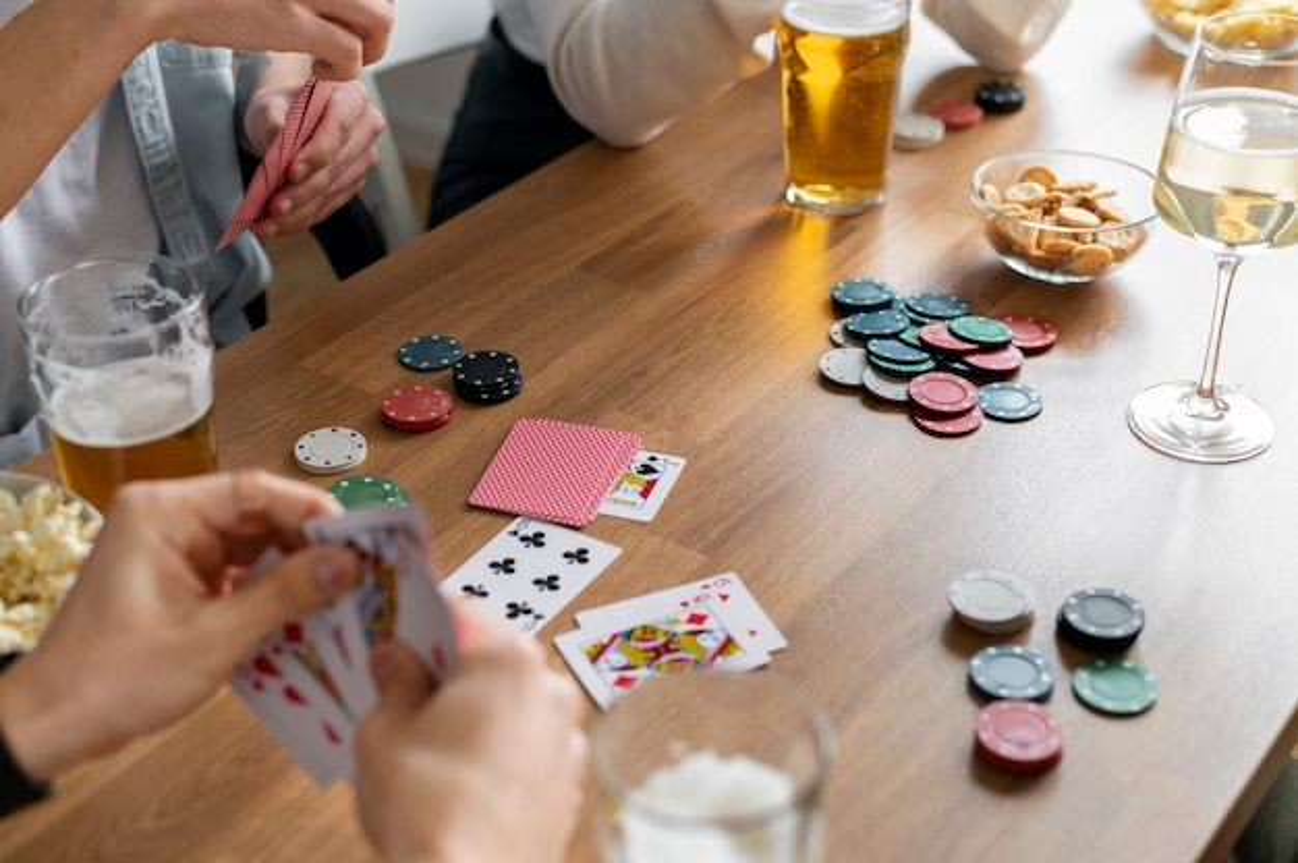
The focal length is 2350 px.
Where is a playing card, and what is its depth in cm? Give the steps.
Pixel: (654, 652)
Endpoints: (567, 662), (768, 654)
Span in pixels = sqrt((768 - 567)**2 + (662 - 654)**2) = 201 px
Actual span ~ 9.6 cm
Distance from the camera = focal length * actual span / span in pixels = 2350 * 9.6 / 201 = 112.2 cm
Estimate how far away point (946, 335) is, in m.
1.337
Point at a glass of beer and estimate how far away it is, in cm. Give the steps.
Pixel: (123, 370)
Endpoints: (104, 258), (139, 478)
Span in pixels = sqrt((139 - 104)**2 + (478 - 258)**2) = 223 px
Actual span ~ 10.9 cm
Distance from the camera = focal length * actual span / span in pixels = 2350 * 10.9 / 223 = 114.9 cm
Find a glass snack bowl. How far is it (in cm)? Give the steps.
Pixel: (1064, 212)
Endpoints: (973, 202), (1153, 220)
Span in pixels = sqrt((1153 - 973)**2 + (220 - 202)**2) = 181 px
Actual span ~ 10.9 cm
Distance from the camera = focal length * actual span / span in pixels = 2350 * 10.9 / 181 = 141.5 cm
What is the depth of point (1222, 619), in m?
1.133
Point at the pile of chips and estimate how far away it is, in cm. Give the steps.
Pixel: (934, 355)
Endpoints: (832, 326), (1039, 395)
Span in pixels = sqrt((1039 - 832)**2 + (395 - 326)**2) = 218 px
Actual span ~ 12.3 cm
Distance from the camera = focal length * actual span / span in pixels = 2350 * 12.3 / 218 = 132.6 cm
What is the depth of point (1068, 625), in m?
1.115
